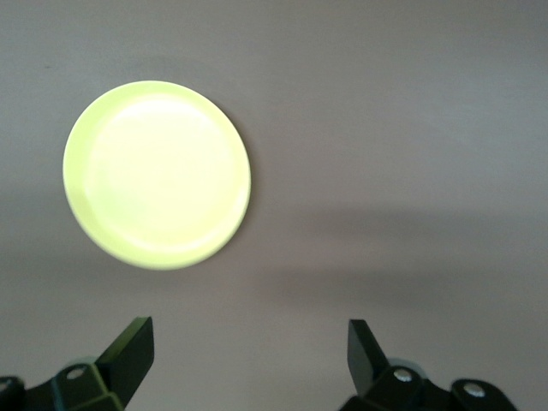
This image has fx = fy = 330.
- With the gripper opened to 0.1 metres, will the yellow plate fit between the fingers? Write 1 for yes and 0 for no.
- 0
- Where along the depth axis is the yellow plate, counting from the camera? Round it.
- 0.34 metres
